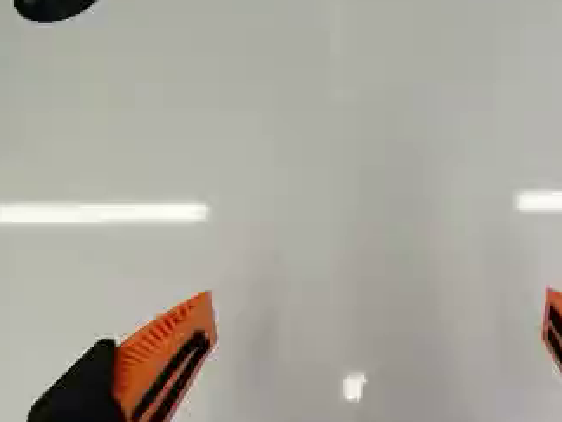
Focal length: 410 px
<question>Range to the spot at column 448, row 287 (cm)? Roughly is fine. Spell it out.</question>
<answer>Twenty-six centimetres.</answer>
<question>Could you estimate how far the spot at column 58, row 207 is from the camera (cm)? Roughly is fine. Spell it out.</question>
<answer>Thirty-four centimetres.</answer>
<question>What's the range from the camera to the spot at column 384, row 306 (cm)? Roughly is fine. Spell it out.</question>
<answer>Twenty-six centimetres.</answer>
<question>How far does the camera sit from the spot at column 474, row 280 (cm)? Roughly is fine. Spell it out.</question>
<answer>Twenty-six centimetres.</answer>
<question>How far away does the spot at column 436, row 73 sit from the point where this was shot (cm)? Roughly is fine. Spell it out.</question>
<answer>Thirty-three centimetres.</answer>
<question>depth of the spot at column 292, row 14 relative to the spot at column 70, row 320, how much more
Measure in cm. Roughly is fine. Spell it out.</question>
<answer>Nine centimetres.</answer>
